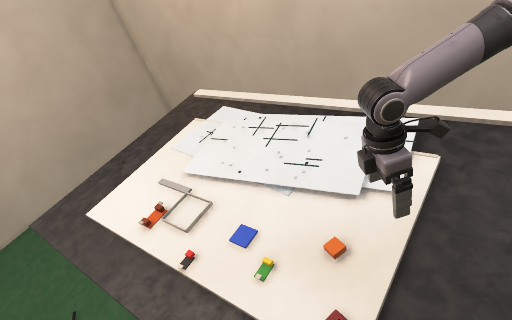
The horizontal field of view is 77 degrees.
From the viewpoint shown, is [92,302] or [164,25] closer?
[92,302]

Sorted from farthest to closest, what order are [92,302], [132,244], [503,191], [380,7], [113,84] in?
[113,84]
[92,302]
[380,7]
[132,244]
[503,191]

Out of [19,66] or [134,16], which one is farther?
[134,16]

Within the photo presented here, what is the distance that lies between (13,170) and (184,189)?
2071mm

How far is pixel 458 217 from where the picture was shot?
74.2 centimetres

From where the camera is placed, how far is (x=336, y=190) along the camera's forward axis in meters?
0.865

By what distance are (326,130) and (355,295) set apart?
563 mm

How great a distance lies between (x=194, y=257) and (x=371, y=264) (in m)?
0.442

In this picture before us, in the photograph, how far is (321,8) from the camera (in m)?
1.748

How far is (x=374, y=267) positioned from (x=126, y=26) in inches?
116.78

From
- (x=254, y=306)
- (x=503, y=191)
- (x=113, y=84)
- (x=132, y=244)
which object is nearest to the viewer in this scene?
(x=254, y=306)

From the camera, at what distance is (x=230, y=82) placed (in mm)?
2578

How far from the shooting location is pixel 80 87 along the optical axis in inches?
105.72

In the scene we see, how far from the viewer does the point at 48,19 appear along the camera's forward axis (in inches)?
95.42

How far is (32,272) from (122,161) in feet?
4.576

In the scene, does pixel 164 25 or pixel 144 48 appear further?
pixel 144 48

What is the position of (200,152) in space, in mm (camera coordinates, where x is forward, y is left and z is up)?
(1207, 207, 28)

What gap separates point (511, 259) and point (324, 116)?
680mm

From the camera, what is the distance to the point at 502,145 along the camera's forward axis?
2.825 feet

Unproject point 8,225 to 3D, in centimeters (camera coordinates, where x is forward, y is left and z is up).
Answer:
(246.1, 188.5, -49.9)

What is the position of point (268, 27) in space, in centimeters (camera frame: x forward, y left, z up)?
(202.5, -7.8, 83.1)

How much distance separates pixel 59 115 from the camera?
259.9 cm

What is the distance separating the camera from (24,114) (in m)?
2.413
